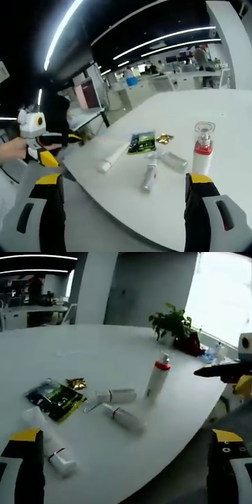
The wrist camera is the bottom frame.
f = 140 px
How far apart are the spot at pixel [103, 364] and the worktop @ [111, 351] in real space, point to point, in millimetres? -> Around 163 millimetres
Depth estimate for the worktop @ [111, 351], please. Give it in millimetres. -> Around 725 millimetres
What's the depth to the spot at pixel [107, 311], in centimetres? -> Around 374.0 centimetres
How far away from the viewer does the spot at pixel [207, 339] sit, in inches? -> Around 82.1 inches
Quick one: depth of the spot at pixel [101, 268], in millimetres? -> Around 2217 millimetres
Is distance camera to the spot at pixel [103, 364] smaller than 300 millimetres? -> No
